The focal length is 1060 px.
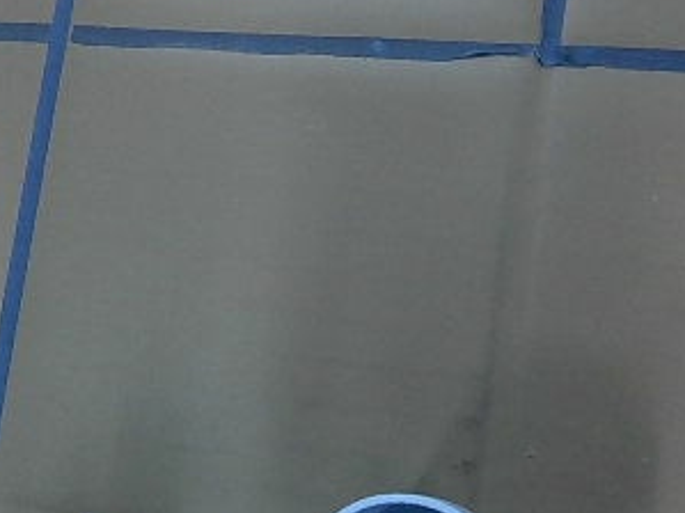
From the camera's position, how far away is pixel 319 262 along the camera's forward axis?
0.488 meters

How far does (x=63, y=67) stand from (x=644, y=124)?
0.933ft

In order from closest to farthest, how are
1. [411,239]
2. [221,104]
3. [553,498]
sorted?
[553,498] < [411,239] < [221,104]

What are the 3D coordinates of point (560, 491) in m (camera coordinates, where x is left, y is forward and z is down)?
(-0.091, 0.448, 0.099)

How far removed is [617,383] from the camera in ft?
1.478

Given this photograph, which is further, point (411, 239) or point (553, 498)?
point (411, 239)

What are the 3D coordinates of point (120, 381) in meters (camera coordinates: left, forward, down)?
(0.106, 0.500, 0.059)

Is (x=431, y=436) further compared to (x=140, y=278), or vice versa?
(x=140, y=278)

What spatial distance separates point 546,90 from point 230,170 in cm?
15.1

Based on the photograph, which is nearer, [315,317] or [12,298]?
[315,317]

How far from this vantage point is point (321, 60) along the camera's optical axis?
503 millimetres

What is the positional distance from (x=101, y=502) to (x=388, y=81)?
238 mm

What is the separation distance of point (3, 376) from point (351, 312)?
17.7cm

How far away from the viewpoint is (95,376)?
0.503 m

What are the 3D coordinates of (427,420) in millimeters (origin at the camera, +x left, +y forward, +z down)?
(-37, 465, 72)

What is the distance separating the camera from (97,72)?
529mm

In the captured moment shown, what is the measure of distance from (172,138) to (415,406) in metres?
0.175

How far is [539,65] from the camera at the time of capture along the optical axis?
0.480 metres

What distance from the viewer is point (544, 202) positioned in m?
0.470

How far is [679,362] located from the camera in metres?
0.446

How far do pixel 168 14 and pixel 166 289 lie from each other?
0.138 meters

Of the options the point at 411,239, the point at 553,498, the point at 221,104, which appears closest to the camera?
the point at 553,498

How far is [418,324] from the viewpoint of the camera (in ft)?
1.552
